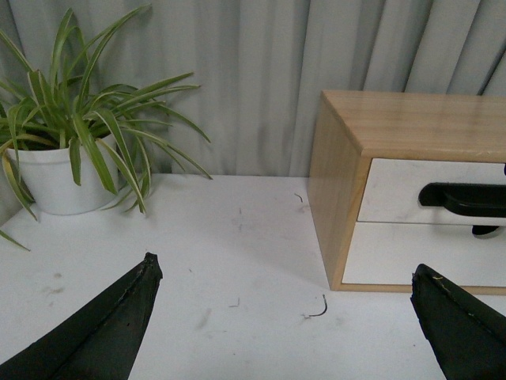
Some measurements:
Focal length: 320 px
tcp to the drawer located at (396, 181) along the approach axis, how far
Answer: I'd say 8.6in.
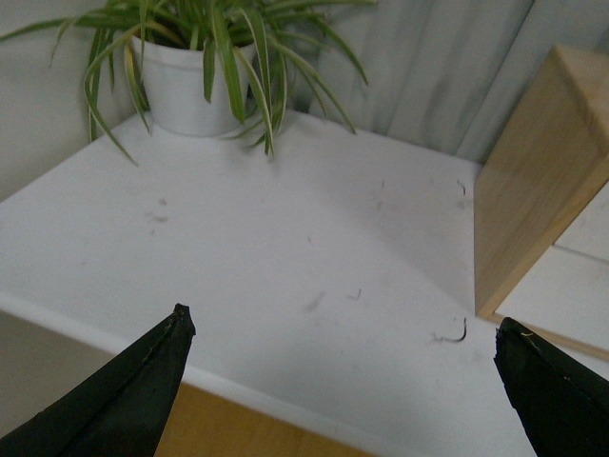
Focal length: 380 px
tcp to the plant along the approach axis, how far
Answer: I'd say 16.7in.
